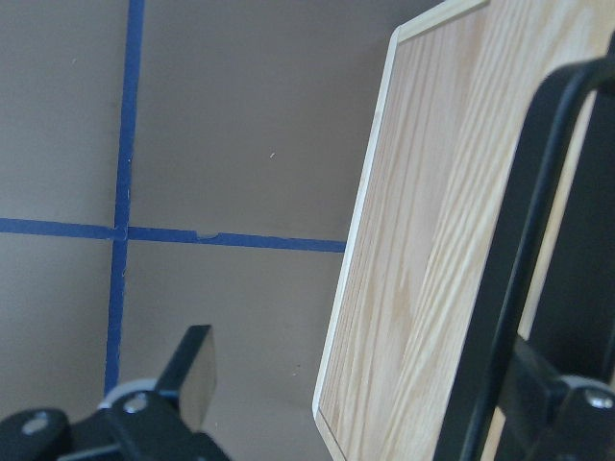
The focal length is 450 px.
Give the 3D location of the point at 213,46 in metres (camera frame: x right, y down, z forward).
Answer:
(-0.072, -0.130, 0.319)

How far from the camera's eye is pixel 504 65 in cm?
21.7

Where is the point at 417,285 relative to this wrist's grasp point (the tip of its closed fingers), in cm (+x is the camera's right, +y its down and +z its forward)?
(4.8, -0.5, 10.3)

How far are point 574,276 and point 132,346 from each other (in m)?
0.311

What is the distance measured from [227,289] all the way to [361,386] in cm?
12.7

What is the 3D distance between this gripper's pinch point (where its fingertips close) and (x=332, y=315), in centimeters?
22.4

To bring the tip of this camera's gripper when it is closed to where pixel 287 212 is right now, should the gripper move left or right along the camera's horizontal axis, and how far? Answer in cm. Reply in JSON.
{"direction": "left", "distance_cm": 3.3}

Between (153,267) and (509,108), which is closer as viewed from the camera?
(509,108)

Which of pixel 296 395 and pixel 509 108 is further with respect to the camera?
pixel 296 395

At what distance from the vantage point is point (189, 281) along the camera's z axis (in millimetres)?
346

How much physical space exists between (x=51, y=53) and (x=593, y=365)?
1.112 ft

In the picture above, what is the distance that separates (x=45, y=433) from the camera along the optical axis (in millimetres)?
90

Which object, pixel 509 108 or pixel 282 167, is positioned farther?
pixel 282 167

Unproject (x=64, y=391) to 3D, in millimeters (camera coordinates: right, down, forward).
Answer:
(-188, 122, 337)

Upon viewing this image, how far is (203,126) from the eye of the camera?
1.074 ft

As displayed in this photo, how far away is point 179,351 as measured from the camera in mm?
125

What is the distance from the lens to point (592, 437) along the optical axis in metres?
0.087

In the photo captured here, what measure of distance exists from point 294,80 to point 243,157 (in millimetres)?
70

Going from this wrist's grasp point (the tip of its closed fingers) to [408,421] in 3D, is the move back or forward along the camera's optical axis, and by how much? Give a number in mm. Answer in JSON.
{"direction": "forward", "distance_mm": 91}

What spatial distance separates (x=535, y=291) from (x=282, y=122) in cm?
24.2

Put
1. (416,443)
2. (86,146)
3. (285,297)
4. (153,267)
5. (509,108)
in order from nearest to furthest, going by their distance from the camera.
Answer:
(509,108) → (416,443) → (86,146) → (153,267) → (285,297)

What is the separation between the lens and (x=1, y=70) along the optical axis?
287 millimetres

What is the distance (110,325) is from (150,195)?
10.3cm

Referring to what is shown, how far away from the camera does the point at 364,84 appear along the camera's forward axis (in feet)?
1.162

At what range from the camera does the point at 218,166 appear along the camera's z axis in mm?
336

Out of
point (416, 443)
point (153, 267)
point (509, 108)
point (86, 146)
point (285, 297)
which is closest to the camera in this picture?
point (509, 108)

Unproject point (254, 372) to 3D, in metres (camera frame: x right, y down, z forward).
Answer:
(-0.051, 0.120, 0.375)
